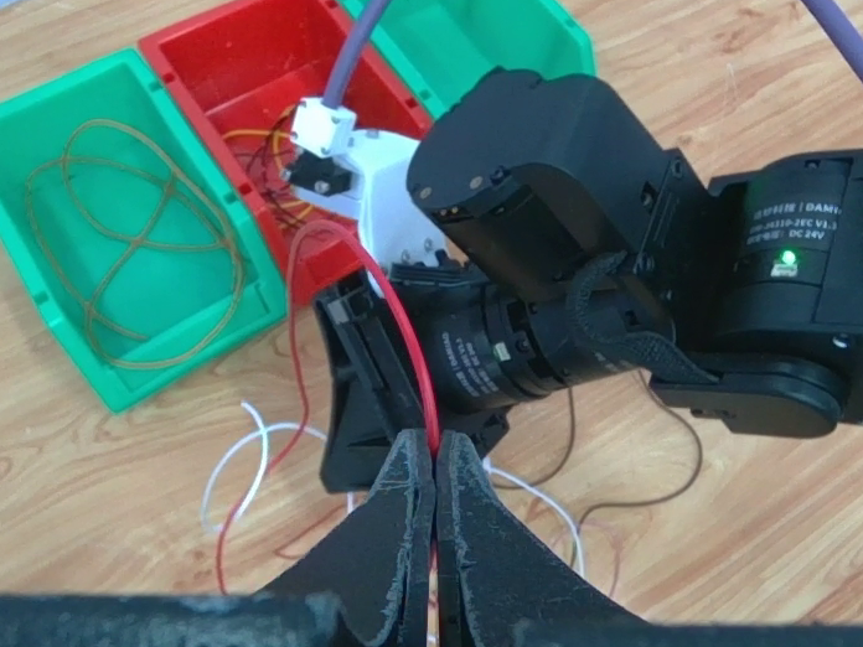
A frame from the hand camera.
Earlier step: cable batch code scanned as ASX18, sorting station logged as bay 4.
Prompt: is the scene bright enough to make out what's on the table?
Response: Yes, it's evenly lit and bright enough to see the bins and cables clearly.

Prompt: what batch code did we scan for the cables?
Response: The cable batch code was ASX18.

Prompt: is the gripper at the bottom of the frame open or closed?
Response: It's closed, with the finger tips pinched together.

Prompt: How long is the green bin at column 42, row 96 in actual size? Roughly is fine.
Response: It's about 7 inches long.

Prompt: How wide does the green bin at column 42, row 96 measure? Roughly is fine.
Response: Approximately 5 inches.

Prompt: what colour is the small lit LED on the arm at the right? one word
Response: Green

